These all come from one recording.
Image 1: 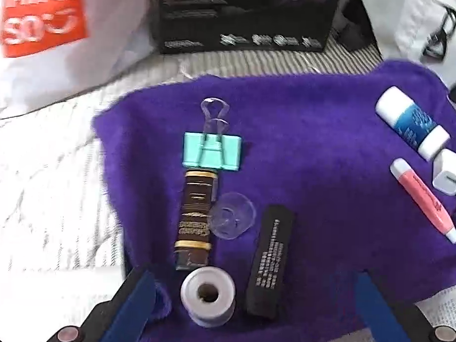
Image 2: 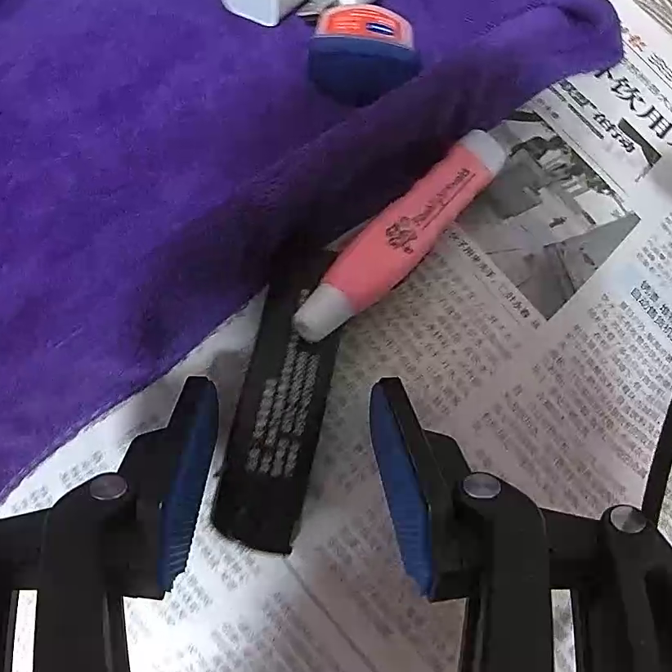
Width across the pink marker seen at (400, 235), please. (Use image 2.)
Best guess: 1.6cm.
